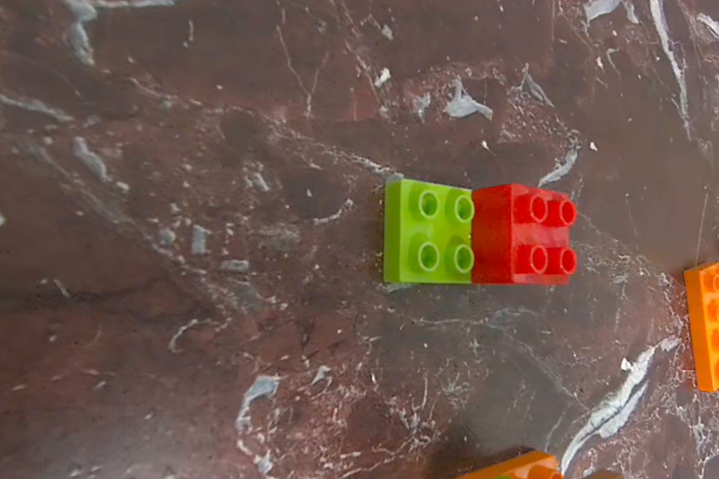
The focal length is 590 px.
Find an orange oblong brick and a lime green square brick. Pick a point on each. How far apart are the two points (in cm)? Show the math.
Orange oblong brick: at (709, 282), depth: about 32.8 cm
Lime green square brick: at (425, 246), depth: about 19.3 cm
Offset across the image: about 16.3 cm
Depth offset = 32.8 - 19.3 = 13.5 cm
Straight-line distance = sqrt(offset across the image^2 + depth offset^2) = sqrt(16.3^2 + 13.5^2) = 21.2 cm
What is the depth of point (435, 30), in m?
0.216
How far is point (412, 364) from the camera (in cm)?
20.2
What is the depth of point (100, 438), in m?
0.139
